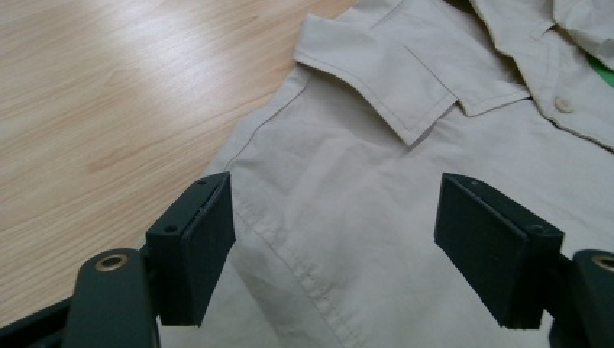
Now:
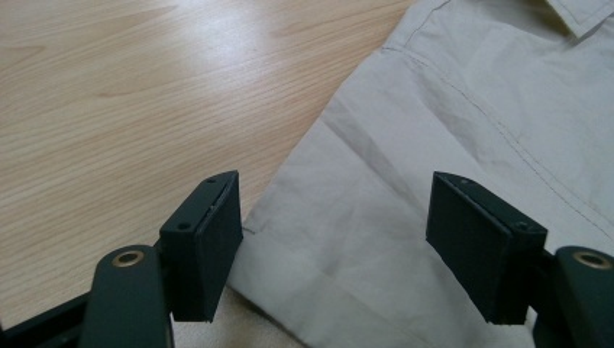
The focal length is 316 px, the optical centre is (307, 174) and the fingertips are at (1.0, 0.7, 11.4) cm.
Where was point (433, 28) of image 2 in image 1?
[253, 153]
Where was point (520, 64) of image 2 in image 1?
[354, 179]
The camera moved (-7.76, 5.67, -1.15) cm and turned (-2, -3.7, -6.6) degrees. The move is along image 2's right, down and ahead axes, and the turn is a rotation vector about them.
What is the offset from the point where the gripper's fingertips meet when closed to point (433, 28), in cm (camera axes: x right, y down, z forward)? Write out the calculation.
In image 1: (253, 153)
Lens distortion: small
Corrected for the turn = (253, 153) rotated by (2, 3.7, 6.6) degrees = (277, 137)
Disparity in x = 277 - 433 = -156 px
Pixels from centre = 277 - 307 = -30 px
Depth = (focal length · move right - pixels from centre · move ahead) / disparity = (316 · (-7.76) - (-30) · (-1.15)) / (-156) = (-2452.16 - 34.5) / (-156) = -2486.66 / (-156) = 15.9 cm
Right of the camera = (x - centre x) · depth / focal length = (433 - 307) · 15.9 / 316 = 6.3 cm
Down from the camera = (y - centre y) · depth / focal length = (28 - 174) · 15.9 / 316 = -7.3 cm
From the fingertips = (right, down, depth) - fingertips = (6.3, -7.3, 15.9) - (1.0, 0.7, 11.4) = (5.3, -8.0, 4.5) cm
Between the fingers? no
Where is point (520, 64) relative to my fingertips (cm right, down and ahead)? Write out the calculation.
In image 1: (354, 179)
Lens distortion: small
Corrected for the turn = (354, 179) rotated by (2, 3.7, 6.6) degrees = (375, 175)
Disparity in x = 375 - 520 = -145 px
Pixels from centre = 375 - 307 = 68 px
Depth = (focal length · move right - pixels from centre · move ahead) / disparity = (316 · (-7.76) - 68 · (-1.15)) / (-145) = (-2452.16 - (-78.2)) / (-145) = -2373.96 / (-145) = 16.4 cm
Right of the camera ≈ 11.3 cm
Down from the camera ≈ -5.7 cm
From the fingertips = (right, down, depth) - fingertips = (11.3, -5.7, 16.4) - (1.0, 0.7, 11.4) = (10.3, -6.4, 5.0) cm
Between the fingers? no
